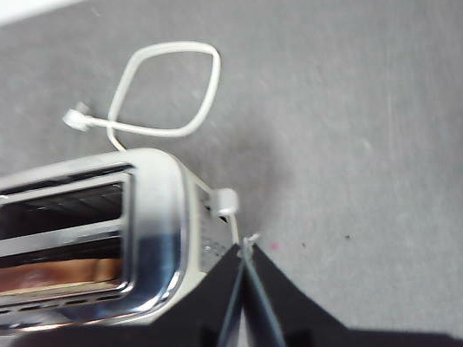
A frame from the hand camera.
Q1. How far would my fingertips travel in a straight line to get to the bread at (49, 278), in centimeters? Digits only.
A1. 28.2

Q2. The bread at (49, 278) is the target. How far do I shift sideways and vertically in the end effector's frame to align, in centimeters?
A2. 17.6 to the left, then 13.5 down

